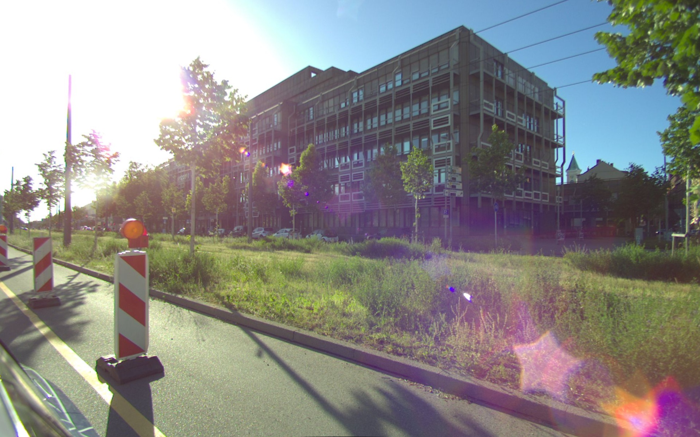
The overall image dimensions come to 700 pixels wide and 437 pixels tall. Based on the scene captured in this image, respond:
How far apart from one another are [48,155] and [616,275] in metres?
31.6

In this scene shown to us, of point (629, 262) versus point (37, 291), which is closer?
point (37, 291)

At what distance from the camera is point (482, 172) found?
2735 centimetres

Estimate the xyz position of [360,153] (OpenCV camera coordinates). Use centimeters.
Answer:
(202, -808, 4767)

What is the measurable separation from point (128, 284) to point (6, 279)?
5.18 meters

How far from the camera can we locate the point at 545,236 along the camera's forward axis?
48365mm

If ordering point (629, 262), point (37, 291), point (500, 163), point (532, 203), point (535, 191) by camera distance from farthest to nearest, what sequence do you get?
point (535, 191)
point (532, 203)
point (500, 163)
point (629, 262)
point (37, 291)

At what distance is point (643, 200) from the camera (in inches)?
1332

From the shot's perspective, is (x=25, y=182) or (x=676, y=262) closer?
(x=676, y=262)

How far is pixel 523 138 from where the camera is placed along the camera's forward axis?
4460cm

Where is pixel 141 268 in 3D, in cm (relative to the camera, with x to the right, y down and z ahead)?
(-488, 119, 875)

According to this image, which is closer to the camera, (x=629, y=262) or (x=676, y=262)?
(x=676, y=262)

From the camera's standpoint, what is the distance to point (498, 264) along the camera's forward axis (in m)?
13.1

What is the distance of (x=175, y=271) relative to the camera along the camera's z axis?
26.2 ft

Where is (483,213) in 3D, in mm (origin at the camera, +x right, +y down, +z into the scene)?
(14397, -411, 37614)

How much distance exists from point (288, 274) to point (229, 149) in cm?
377

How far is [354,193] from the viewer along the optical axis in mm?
52120

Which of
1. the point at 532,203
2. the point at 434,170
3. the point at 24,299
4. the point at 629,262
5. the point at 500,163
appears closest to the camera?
the point at 24,299

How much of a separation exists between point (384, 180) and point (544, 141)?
81.5 ft

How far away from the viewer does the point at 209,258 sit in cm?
906

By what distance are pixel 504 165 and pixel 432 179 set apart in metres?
11.6

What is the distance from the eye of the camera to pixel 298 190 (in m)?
24.5

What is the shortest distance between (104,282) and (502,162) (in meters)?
24.0
